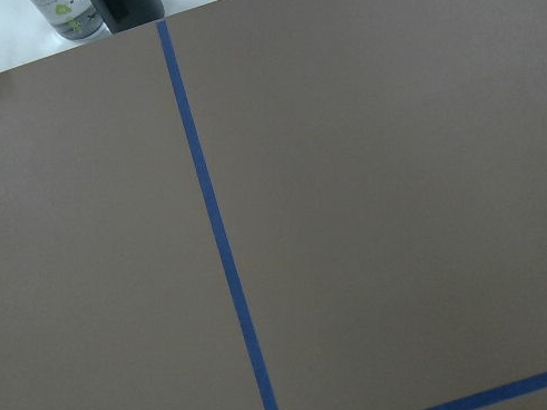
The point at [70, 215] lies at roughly 44 cm from the camera.
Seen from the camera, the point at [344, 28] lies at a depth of 47 cm.
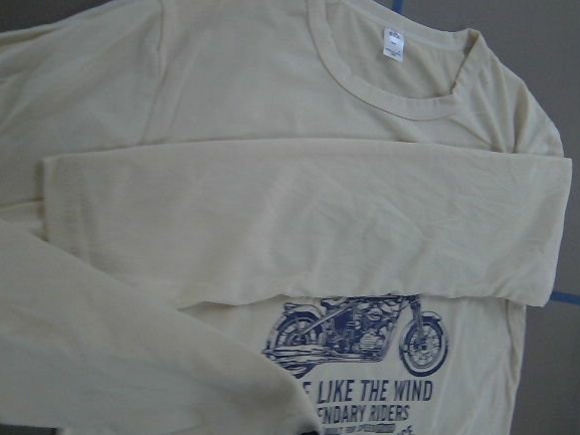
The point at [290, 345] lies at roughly 35 cm from the camera.
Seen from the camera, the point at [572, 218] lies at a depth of 50 cm.
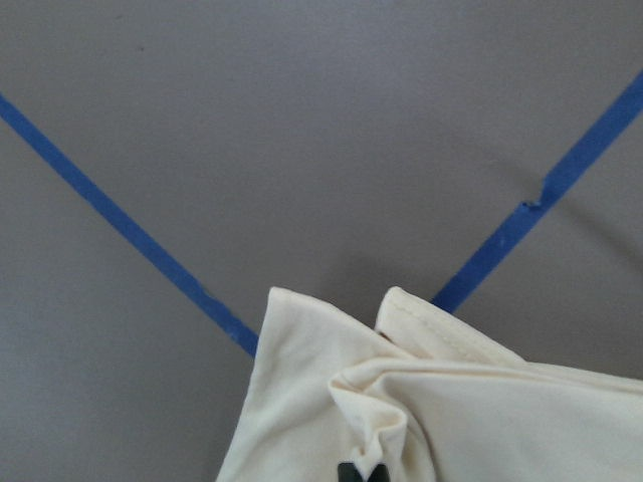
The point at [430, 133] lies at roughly 19 cm from the camera.
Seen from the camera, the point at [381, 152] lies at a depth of 20 cm.
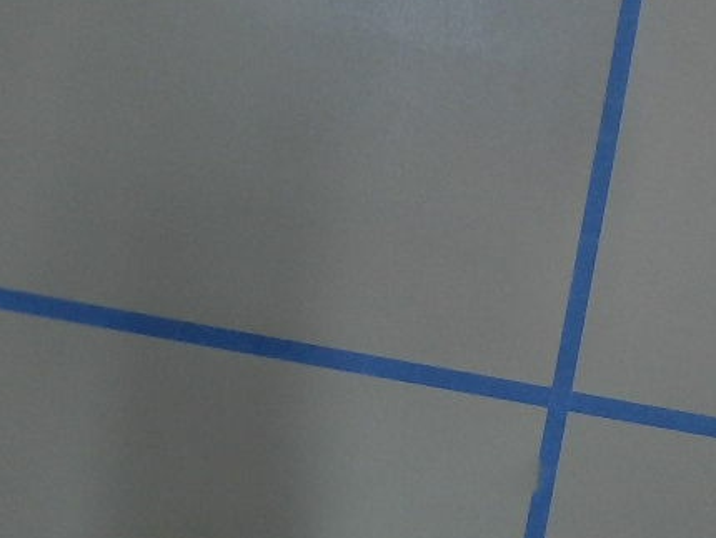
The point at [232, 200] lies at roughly 37 cm from the camera.
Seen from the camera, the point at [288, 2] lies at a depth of 38 cm.
